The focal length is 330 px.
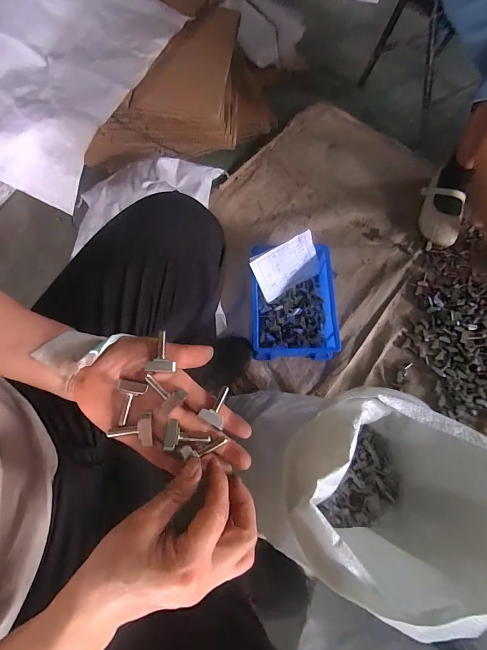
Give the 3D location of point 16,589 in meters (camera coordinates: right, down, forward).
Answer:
(-0.188, 0.220, 0.276)

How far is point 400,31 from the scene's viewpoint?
36.97 inches

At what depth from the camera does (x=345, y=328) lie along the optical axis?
754 millimetres

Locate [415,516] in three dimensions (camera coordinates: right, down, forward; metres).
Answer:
(0.266, 0.296, 0.514)

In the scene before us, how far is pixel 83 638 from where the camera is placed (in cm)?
20.7

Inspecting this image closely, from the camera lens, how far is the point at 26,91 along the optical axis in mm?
675

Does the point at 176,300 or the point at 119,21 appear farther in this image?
the point at 119,21

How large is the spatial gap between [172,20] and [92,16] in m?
0.176

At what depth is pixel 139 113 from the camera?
2.338 ft

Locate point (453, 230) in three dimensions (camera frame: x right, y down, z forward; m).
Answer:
(0.510, -0.229, 0.807)

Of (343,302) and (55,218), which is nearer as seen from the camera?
(343,302)

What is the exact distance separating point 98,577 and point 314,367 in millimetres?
572

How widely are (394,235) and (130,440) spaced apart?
806 mm

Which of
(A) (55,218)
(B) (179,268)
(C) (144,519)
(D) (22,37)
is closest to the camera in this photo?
(C) (144,519)

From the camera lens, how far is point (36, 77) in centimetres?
68.6

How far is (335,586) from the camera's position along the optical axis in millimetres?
285

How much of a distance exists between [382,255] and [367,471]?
515 millimetres

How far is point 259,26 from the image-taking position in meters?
1.063

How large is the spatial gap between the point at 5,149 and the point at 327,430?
788 millimetres

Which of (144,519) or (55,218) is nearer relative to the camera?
(144,519)

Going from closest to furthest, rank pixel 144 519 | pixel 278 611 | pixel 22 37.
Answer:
1. pixel 144 519
2. pixel 278 611
3. pixel 22 37

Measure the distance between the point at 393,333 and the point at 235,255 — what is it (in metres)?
0.421

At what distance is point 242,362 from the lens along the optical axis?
0.713 meters
